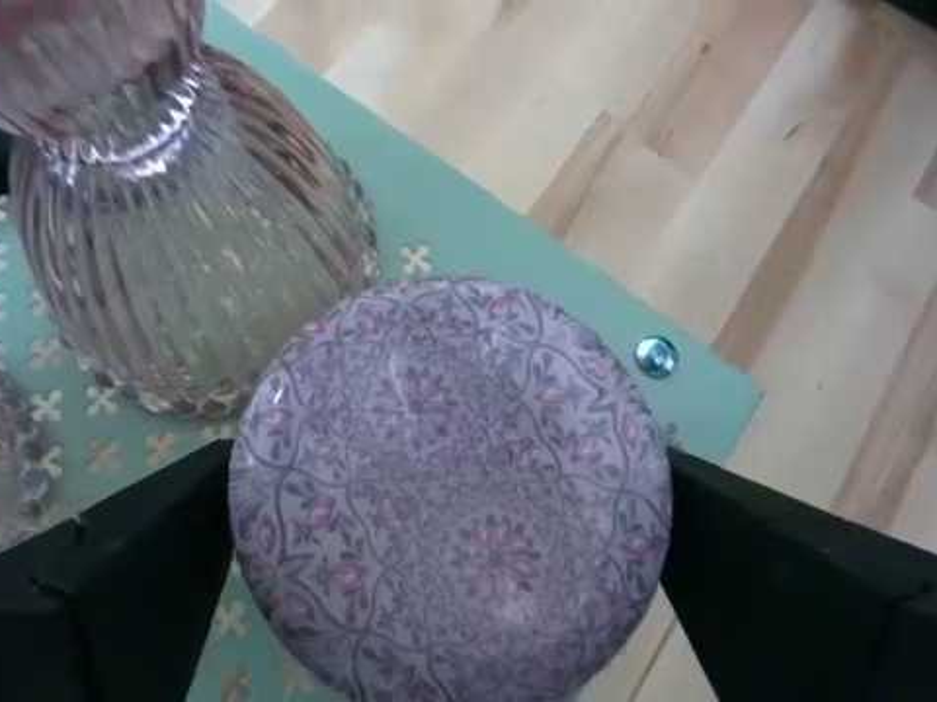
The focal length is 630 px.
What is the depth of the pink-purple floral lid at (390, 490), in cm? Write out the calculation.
Actual span ≈ 6.0 cm
Opposite edges: (231, 490), (670, 490)
Span in pixels = 670 - 231 = 439 px
Distance from the camera = focal length * actual span / span in pixels = 630 * 6.0 / 439 = 8.6 cm
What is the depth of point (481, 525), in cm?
8.2
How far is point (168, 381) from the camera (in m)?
0.118
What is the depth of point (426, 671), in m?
0.079
